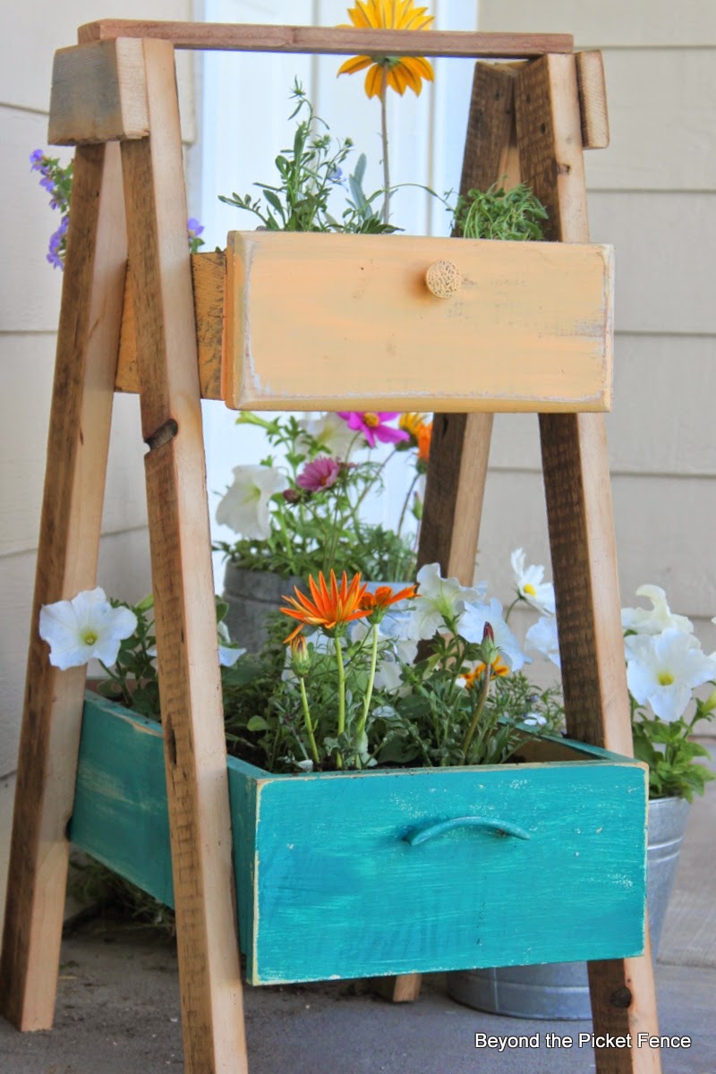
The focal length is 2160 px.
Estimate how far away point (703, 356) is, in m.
2.834
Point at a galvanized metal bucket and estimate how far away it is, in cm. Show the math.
Pixel: (572, 976)
Endpoints: (490, 1013), (688, 811)
Span in pixels = sqrt((688 - 490)^2 + (1013 - 811)^2) = 283 px
Real span: about 28.1 cm
Distance from the camera = focal length * real span / span in pixels = 2160 * 28.1 / 283 = 214.5 cm
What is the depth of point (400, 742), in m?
1.904
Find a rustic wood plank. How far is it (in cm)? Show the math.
Pixel: (467, 430)
Endpoints: (403, 998), (493, 63)
Span in pixels = sqrt((493 - 403)^2 + (998 - 63)^2) = 939 px
Real span: about 95.2 cm
Distance from the camera = focal length * real span / span in pixels = 2160 * 95.2 / 939 = 219.0 cm
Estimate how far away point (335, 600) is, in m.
1.800
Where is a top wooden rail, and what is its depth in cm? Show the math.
Pixel: (327, 39)
Endpoints: (77, 31), (571, 48)
Span in pixels = sqrt((571 - 77)^2 + (48 - 31)^2) = 494 px
Real span: about 42.9 cm
Distance from the camera = focal length * real span / span in pixels = 2160 * 42.9 / 494 = 187.6 cm
